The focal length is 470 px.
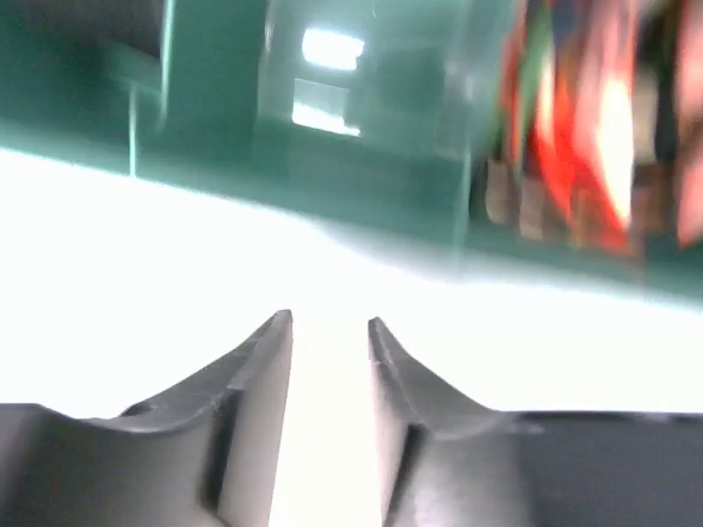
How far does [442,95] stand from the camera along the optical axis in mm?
145

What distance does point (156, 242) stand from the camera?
0.575 ft

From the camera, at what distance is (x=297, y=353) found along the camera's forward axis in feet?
0.612

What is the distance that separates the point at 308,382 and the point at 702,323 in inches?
5.77

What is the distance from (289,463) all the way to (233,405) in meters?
0.148

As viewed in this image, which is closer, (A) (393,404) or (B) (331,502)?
(A) (393,404)

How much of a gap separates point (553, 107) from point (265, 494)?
0.427 feet

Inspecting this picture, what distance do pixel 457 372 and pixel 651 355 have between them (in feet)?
0.231

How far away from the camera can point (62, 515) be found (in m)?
0.034

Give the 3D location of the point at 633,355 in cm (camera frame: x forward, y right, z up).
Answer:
(17.3, 10.4, -3.4)

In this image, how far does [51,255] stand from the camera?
0.182m

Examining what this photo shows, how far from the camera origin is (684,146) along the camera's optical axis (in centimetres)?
14.2

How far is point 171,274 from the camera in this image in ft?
0.589

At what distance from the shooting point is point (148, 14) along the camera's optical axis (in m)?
0.132

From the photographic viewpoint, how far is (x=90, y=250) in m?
0.179

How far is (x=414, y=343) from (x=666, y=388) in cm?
9.6

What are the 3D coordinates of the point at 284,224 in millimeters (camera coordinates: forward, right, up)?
(167, -24, 14)

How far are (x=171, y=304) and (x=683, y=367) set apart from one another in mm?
196

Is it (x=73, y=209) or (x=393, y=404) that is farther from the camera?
(x=73, y=209)

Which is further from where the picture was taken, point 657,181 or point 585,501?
point 657,181

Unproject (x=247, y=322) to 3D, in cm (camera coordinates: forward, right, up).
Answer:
(18.4, -4.1, -2.3)

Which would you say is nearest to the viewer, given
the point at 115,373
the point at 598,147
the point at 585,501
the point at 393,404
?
the point at 585,501

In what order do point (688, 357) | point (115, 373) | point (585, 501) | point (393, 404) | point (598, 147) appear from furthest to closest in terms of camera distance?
point (115, 373) > point (688, 357) > point (598, 147) > point (393, 404) > point (585, 501)
